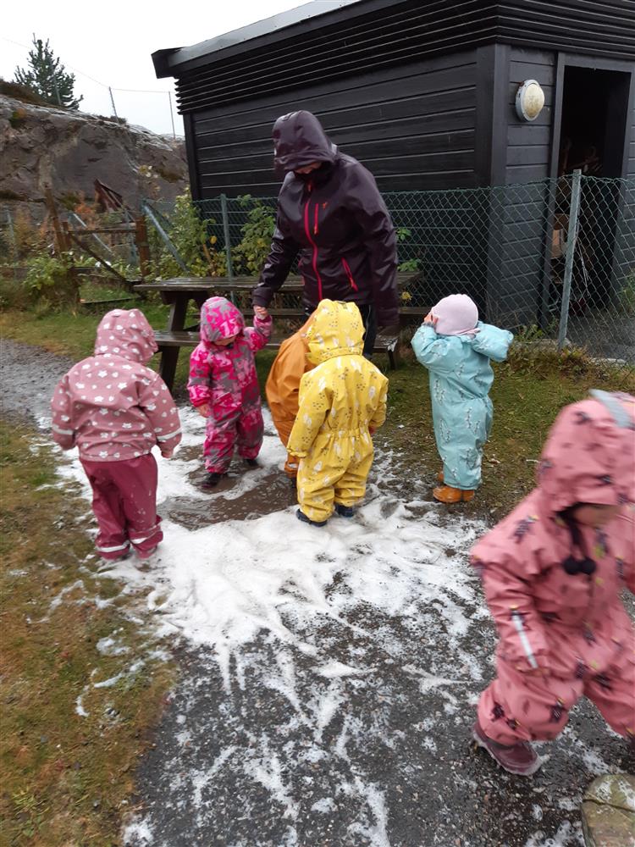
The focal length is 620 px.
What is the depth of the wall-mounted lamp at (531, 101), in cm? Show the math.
Edges: (529, 79), (529, 122)
True size ≈ 38.3 cm
Size in the image = 122 − 79 = 43 px
Distance from the camera = focal length × true size ÷ size in the image = 620 × 38.3 ÷ 43 = 552.2 cm
